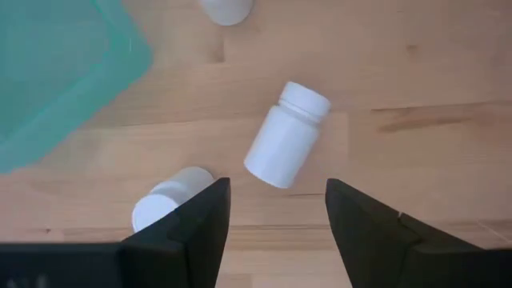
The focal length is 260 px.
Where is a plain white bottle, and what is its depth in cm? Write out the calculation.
Position in the image: (228, 12)
Edge pixels: (206, 12), (249, 12)
Size in pixels = 249 − 206 = 43 px
Real size ≈ 3.2 cm
Depth = focal length × real size ÷ size in pixels = 260 × 3.2 ÷ 43 = 19.3 cm
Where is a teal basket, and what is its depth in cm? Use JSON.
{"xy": [75, 53], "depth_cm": 24.1}
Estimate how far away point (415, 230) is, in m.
0.062
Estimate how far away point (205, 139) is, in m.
0.228
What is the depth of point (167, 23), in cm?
22.2
